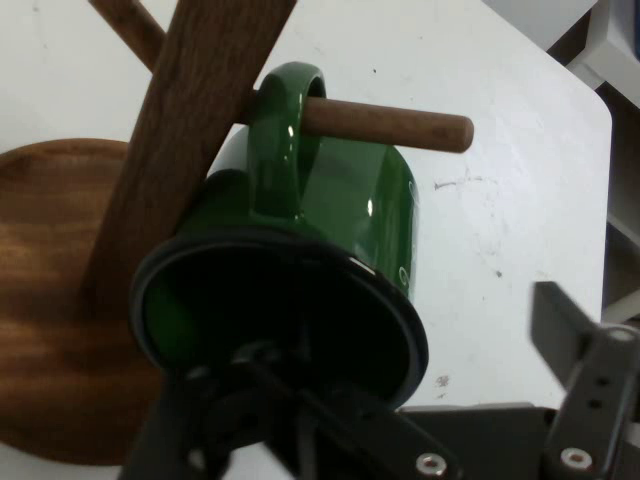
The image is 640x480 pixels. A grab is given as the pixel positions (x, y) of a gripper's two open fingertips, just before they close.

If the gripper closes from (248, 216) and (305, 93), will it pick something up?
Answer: No

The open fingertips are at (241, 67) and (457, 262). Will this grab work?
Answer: No

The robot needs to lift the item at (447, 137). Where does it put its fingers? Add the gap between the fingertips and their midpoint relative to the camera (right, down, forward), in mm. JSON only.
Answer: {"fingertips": [[348, 200], [372, 145]], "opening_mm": 24, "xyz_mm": [11, -19, 168]}

